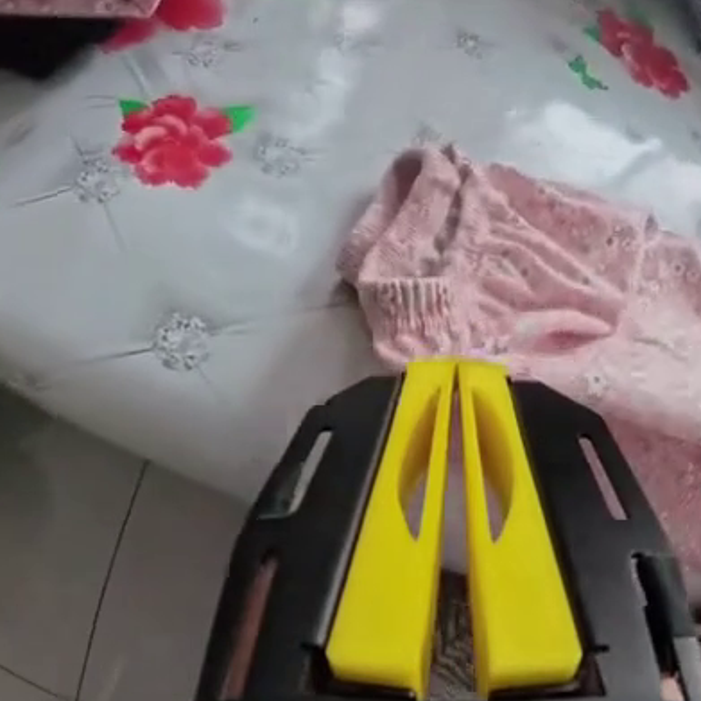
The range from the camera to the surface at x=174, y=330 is 0.275 m.
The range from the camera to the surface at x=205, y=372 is 0.273 m.
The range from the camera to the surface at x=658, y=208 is 0.393 m.
